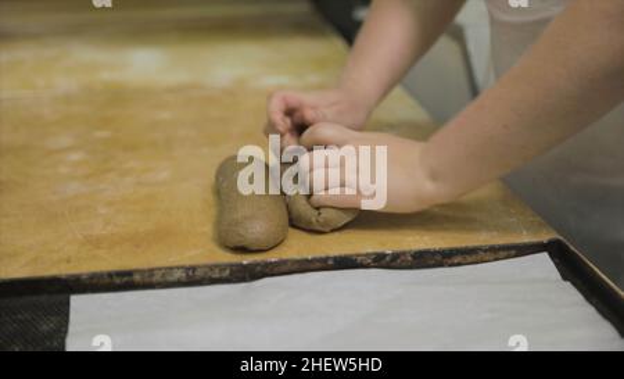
Prompt: How far is the dough piece at column 248, row 213 to pixel column 555, row 125 (meters)? A rough figure will do. Just the number.
Response: 0.4

Prompt: Give me the direct distance from pixel column 613, row 238 to pixel column 215, row 260. (Unit: meters) A rough figure will do. Just the number.
Response: 0.5

Prompt: What's the distance from my viewpoint to the dough piece at column 248, row 213 (meters)? A rough figure will do. Just the number.
Response: 1.2

Prompt: Quick one: depth of pixel column 613, row 238 (meters)? A rough figure will do. Just the number.
Response: 1.4

Prompt: Could you estimate how far pixel column 215, row 260 is from the camera (meters)? A rough figure will do. Just the number.
Response: 1.2

Prompt: Can you tell how far pixel column 555, row 125 is from the camera (meters)? A rough figure will do. Just the number.
Response: 1.1

